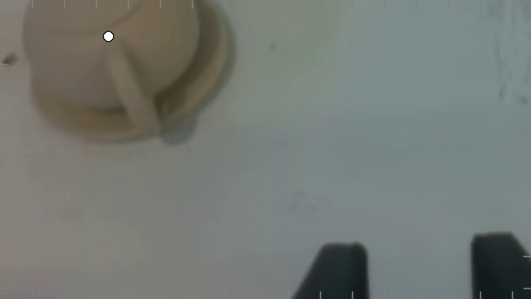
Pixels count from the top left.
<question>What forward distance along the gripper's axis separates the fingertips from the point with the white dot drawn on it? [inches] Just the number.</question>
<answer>11.0</answer>
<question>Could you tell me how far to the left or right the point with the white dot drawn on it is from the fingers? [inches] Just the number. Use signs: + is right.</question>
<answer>-5.2</answer>
